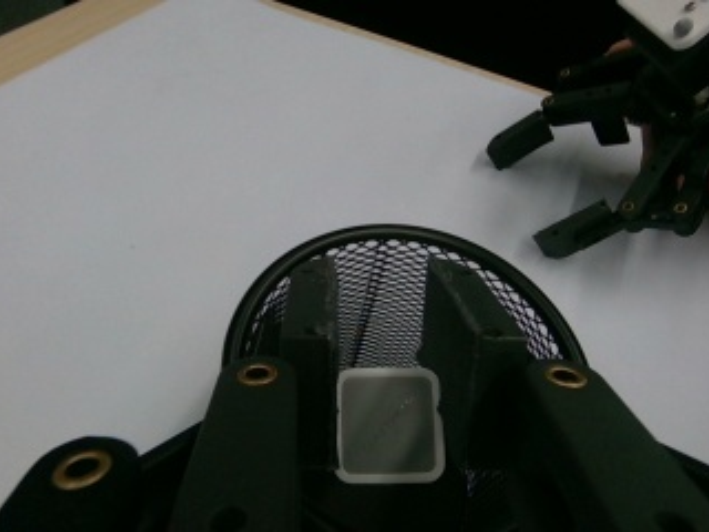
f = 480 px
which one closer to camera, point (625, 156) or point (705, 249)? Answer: point (705, 249)
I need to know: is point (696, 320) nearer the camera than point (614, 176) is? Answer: yes
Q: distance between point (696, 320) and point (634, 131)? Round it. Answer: around 17 centimetres
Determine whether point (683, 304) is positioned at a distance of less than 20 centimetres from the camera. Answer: no
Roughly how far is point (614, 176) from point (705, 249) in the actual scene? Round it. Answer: around 7 centimetres
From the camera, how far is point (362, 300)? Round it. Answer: around 16 centimetres
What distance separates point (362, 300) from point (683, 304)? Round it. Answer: around 21 centimetres
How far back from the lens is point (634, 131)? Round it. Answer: around 37 centimetres
